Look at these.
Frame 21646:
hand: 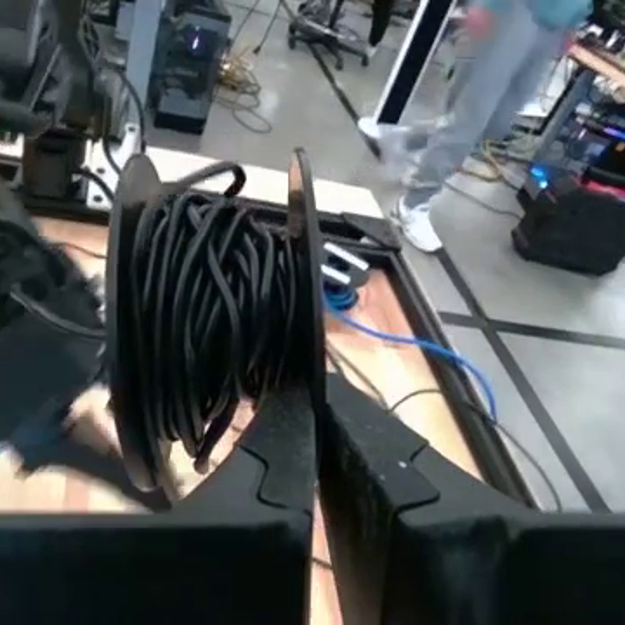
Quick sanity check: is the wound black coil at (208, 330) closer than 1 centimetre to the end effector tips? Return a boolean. false
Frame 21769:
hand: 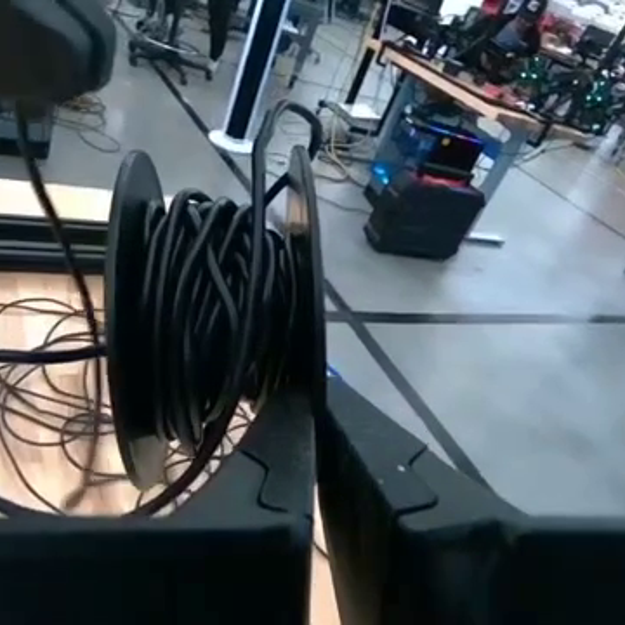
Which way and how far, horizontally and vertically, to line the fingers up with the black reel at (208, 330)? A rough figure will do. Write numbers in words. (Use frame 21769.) left two centimetres, up one centimetre
